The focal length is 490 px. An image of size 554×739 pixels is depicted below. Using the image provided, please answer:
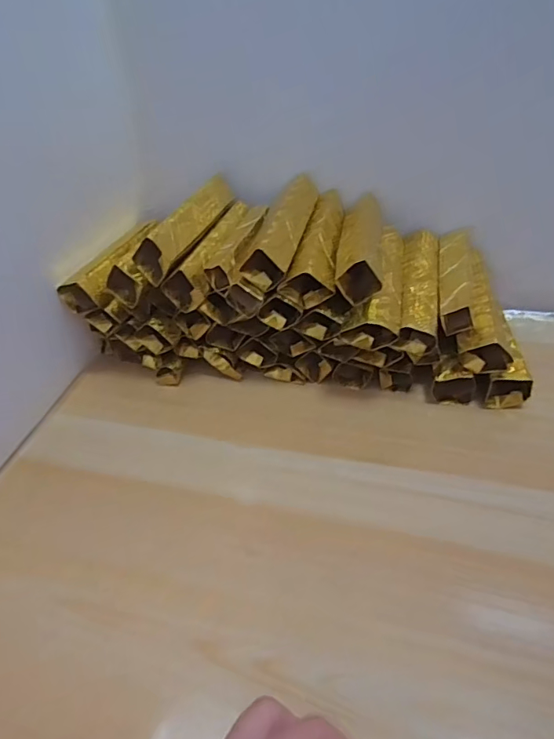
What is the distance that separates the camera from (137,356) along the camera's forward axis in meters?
0.471

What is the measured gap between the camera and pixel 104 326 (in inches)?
17.16

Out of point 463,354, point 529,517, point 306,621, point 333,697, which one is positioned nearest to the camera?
point 333,697

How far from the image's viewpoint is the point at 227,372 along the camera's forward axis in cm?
43.3

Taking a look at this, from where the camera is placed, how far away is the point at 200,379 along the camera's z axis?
17.42 inches

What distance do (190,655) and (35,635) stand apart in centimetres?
9.5

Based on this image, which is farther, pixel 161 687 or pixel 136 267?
pixel 136 267

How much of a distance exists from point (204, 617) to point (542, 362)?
1.095 ft

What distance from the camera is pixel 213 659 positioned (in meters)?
0.268

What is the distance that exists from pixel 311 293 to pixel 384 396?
4.14 inches

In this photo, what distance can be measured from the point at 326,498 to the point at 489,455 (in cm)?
12.6

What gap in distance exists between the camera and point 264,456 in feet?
1.178

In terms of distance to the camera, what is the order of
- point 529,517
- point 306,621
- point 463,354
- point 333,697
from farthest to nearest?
point 463,354 > point 529,517 > point 306,621 > point 333,697

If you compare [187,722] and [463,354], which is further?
[463,354]

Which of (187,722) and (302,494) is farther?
(302,494)

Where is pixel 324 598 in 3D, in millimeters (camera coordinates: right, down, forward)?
(27, 132, 283)

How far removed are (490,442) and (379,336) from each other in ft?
0.376

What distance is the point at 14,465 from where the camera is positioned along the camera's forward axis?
390mm

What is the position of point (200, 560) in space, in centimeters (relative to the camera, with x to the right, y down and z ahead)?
(-4.8, 12.1, 31.1)

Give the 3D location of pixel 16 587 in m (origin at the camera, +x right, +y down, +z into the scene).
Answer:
(-0.164, 0.138, 0.311)

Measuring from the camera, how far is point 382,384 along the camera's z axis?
1.337 feet

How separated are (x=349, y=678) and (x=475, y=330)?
0.247 metres

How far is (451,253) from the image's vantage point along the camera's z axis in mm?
417
